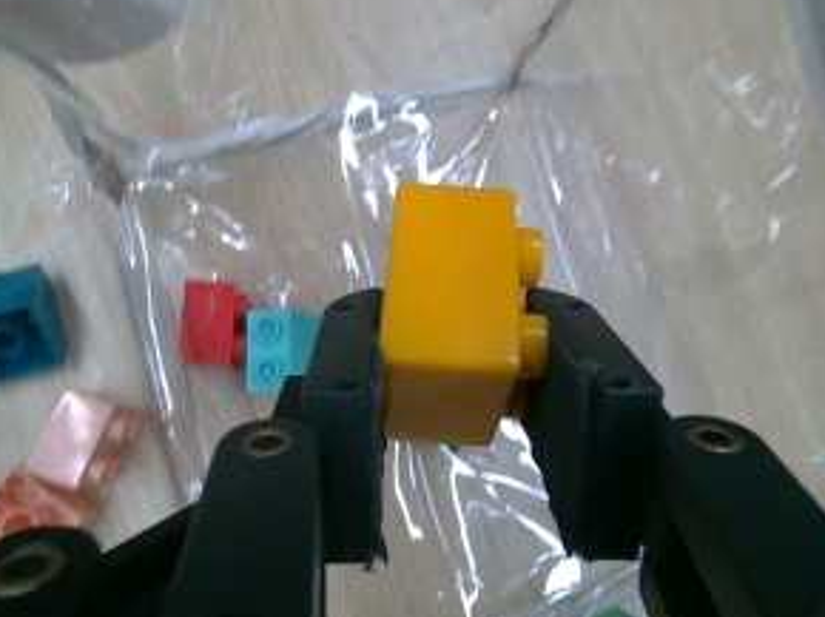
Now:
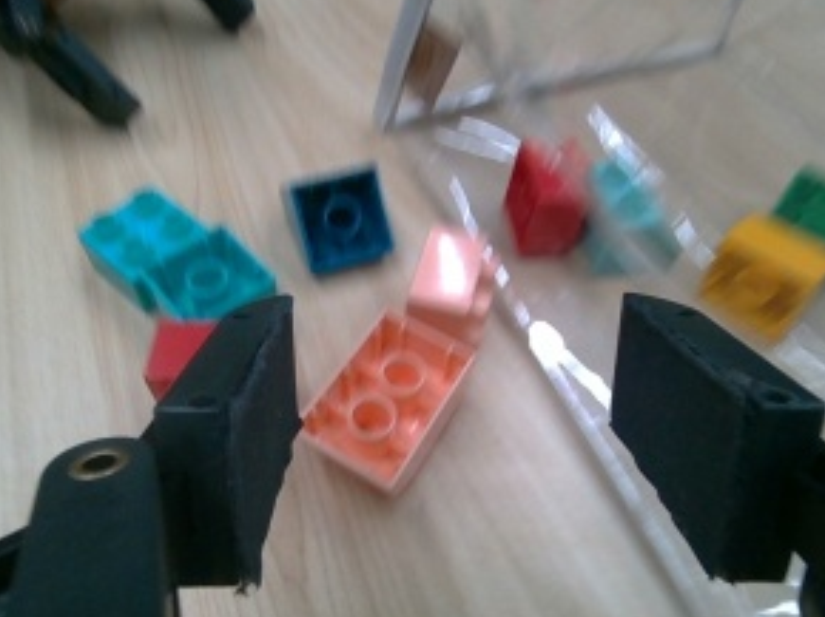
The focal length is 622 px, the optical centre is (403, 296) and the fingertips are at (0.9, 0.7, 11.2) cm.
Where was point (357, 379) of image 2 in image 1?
out of view
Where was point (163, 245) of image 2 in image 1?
out of view
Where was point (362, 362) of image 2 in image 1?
out of view
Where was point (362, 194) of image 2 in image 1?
[23, 323]
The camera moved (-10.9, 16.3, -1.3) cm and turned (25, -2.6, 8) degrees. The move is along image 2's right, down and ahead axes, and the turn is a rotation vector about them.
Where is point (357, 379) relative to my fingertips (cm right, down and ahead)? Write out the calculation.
Same point in image 1: out of view, so can't triangulate
Estimated depth ≈ 17.8 cm
Right of the camera = (x - centre x) · depth / focal length = (357 - 403) · 17.8 / 622 = -1.3 cm
Down from the camera = (y - centre y) · depth / focal length = (379 - 296) · 17.8 / 622 = 2.4 cm
Offset = (right, down, depth) - fingertips = (-1.3, 2.4, 17.8) - (0.9, 0.7, 11.2) = (-2.2, 1.7, 6.6) cm
Between the fingers? no
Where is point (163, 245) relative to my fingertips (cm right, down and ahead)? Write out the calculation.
Same point in image 1: out of view, so can't triangulate
Estimated depth ≈ 20.6 cm
Right of the camera = (x - centre x) · depth / focal length = (163 - 403) · 20.6 / 622 = -7.9 cm
Down from the camera = (y - centre y) · depth / focal length = (245 - 296) · 20.6 / 622 = -1.7 cm
Offset = (right, down, depth) - fingertips = (-7.9, -1.7, 20.6) - (0.9, 0.7, 11.2) = (-8.8, -2.4, 9.4) cm
Between the fingers? no
